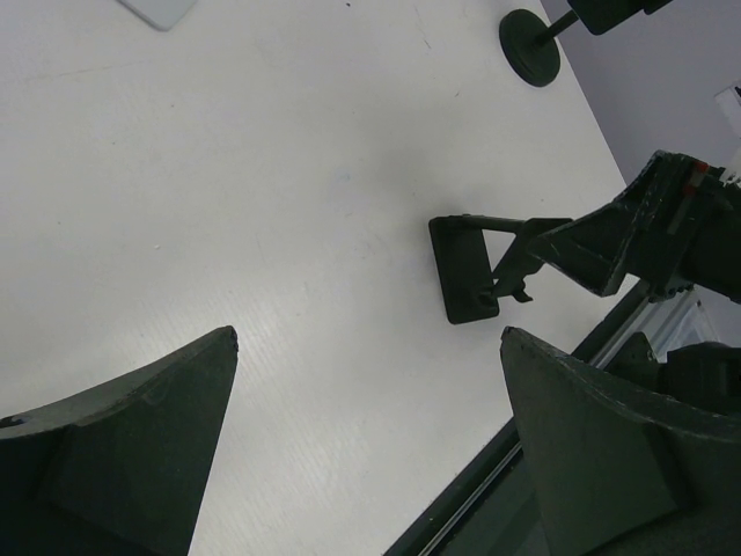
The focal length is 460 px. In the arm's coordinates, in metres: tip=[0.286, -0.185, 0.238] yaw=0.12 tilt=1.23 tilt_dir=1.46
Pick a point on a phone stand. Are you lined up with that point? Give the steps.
Phone stand: pixel (463, 266)
Where the gripper would land if lowered straight down: (206, 378)
Gap right in the image ≈ 0.244 m
Gap up in the image ≈ 0.122 m
Image right, in the arm's axes = (cos(yaw), sin(yaw)) = (cos(0.12), sin(0.12)) = (0.993, 0.120)
Image up, in the arm's axes = (-sin(yaw), cos(yaw)) = (-0.120, 0.993)
Move = gap right · image right + gap up · image up = 0.244 · (0.993, 0.120) + 0.122 · (-0.120, 0.993) = (0.228, 0.150) m
Target = tip + move = (0.286, -0.185) + (0.228, 0.150) = (0.514, -0.035) m
Length of the move = √(0.228² + 0.150²) = 0.273 m
Lined up (within 0.02 m)? 0.273 ≥ 0.02, so no
